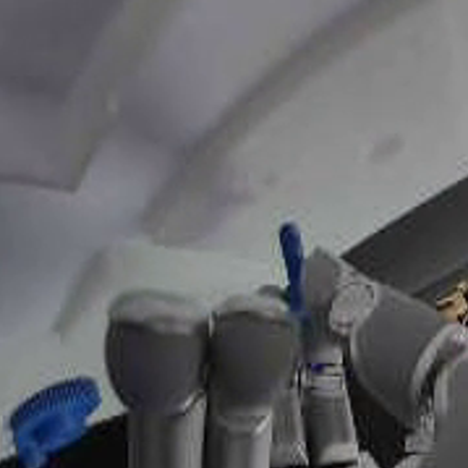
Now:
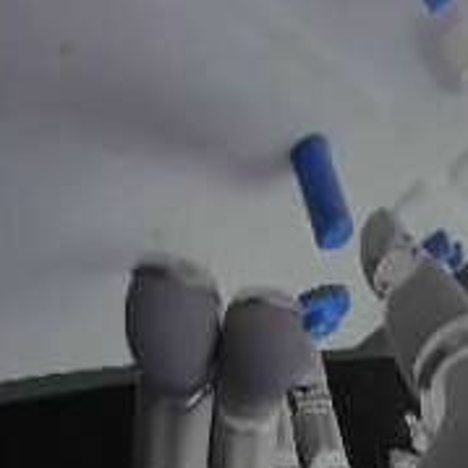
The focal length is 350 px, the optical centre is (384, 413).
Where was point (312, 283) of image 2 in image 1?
[32, 392]
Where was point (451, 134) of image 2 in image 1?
[95, 186]
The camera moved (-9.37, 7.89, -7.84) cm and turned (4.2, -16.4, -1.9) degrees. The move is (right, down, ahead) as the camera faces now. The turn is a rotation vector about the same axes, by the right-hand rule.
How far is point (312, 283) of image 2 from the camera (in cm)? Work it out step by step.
Match in image 1: (32, 392)
Lens distortion: too large to triangulate
Depth by eye ≈ 26.6 cm
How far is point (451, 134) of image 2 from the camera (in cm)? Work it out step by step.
Match in image 1: (95, 186)
Lens distortion: too large to triangulate
Depth by eye ≈ 17.3 cm
